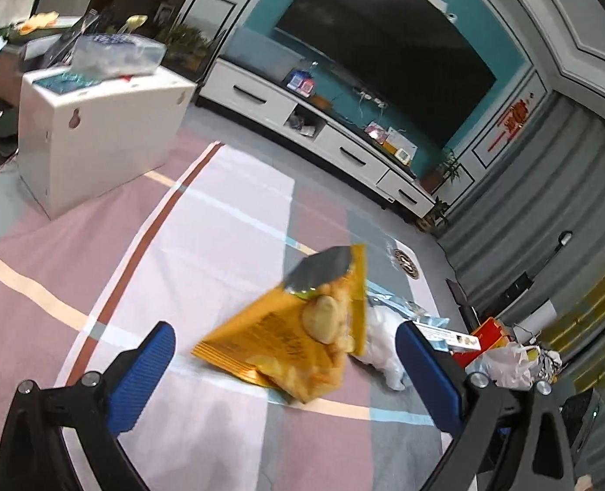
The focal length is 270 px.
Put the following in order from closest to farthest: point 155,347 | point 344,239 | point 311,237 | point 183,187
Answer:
point 155,347 < point 183,187 < point 311,237 < point 344,239

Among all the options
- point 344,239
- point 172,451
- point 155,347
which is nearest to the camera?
point 155,347

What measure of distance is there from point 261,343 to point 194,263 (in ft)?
0.406

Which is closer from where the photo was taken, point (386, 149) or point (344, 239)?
point (344, 239)

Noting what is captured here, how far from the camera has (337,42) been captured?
4.809 feet

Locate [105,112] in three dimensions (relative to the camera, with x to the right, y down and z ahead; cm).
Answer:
(-16.8, -11.7, 16.3)

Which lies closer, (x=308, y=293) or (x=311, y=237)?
(x=308, y=293)

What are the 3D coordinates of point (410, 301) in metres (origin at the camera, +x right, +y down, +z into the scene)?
(0.197, 0.101, 0.453)

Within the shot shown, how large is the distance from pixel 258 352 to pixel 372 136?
2122 mm

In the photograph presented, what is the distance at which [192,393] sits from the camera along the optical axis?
17.2 cm

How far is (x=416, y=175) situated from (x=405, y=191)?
0.364 m

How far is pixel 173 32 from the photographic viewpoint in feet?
3.861

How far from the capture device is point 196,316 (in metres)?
0.219

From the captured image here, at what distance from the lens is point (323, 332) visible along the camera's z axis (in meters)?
0.171

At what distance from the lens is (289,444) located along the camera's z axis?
0.605 feet

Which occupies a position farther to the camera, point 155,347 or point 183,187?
point 183,187

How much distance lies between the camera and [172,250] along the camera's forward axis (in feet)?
0.813

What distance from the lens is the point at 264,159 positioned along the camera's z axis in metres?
1.519

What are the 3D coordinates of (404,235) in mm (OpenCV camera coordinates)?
(823, -85, 2059)

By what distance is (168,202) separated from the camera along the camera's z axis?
286 mm

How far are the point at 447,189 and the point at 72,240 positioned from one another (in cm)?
281.0

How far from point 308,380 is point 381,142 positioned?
84.56 inches

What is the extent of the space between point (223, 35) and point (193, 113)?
0.658m
